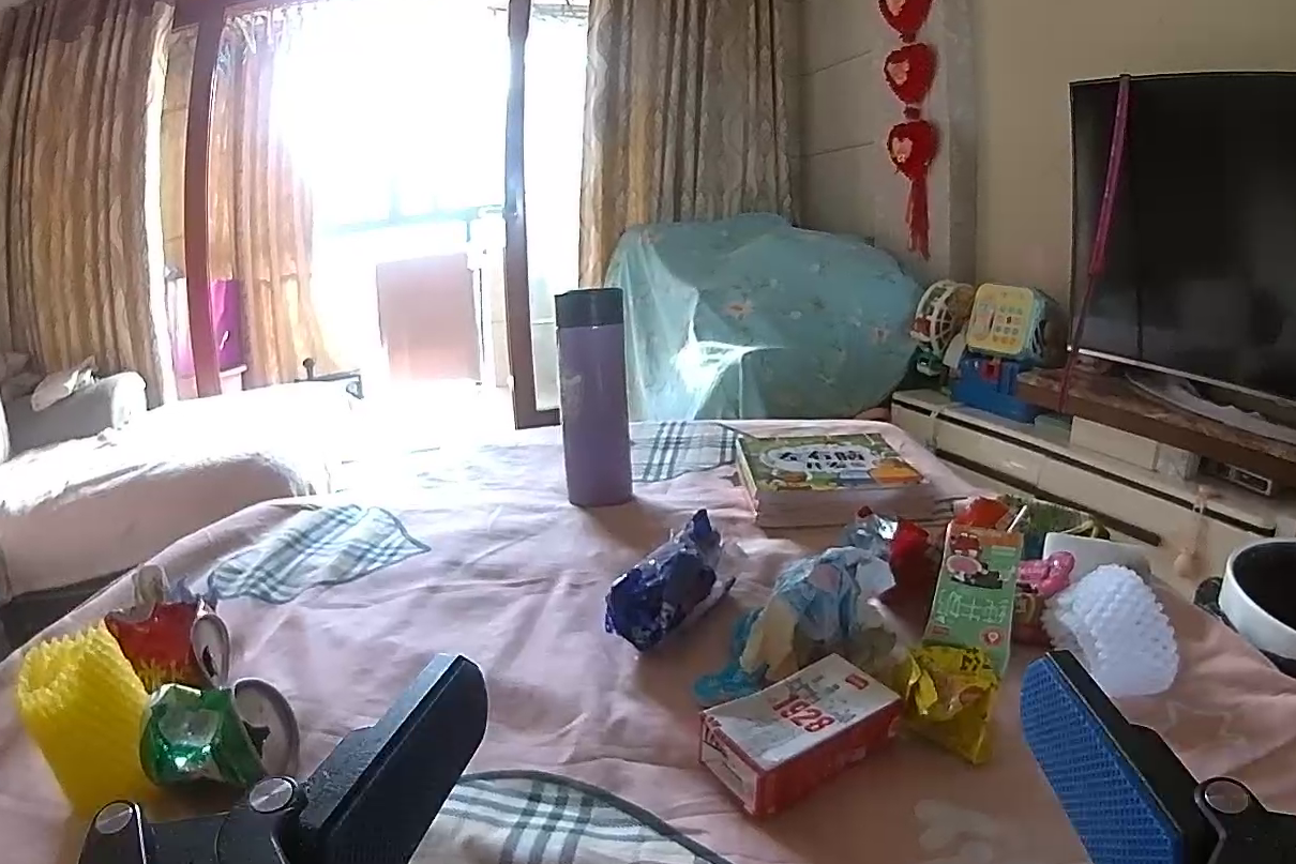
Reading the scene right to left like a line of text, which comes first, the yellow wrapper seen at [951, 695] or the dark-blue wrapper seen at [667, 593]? the yellow wrapper
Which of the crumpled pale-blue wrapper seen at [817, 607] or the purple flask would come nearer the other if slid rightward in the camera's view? the purple flask
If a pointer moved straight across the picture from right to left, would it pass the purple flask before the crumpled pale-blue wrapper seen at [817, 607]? no
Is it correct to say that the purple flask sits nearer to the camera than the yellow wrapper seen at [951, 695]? no
